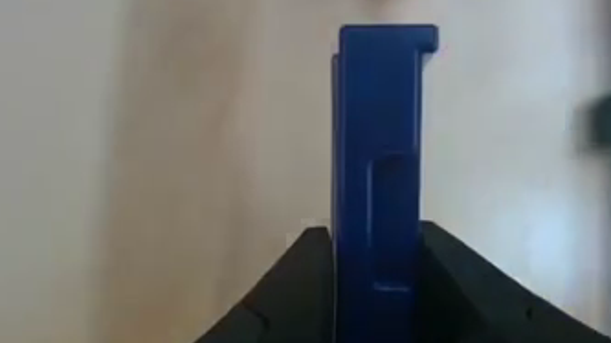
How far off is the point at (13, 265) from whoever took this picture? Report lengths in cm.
Somewhere near 18.7 cm.
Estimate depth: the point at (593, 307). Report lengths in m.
It's roughly 0.279 m from the lens.
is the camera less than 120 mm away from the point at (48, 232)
No.
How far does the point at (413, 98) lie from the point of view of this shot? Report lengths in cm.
The camera is 9.3 cm from the point at (413, 98).
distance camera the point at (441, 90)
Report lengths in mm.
It's roughly 255 mm from the lens.
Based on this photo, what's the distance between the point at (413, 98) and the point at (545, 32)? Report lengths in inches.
Somewhere around 8.7 in.
